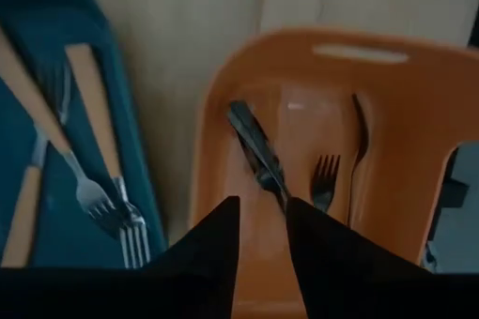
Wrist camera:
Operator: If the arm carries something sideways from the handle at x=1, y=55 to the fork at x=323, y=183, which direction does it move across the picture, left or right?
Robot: right
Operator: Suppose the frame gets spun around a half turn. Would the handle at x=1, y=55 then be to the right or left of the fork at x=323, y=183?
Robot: right
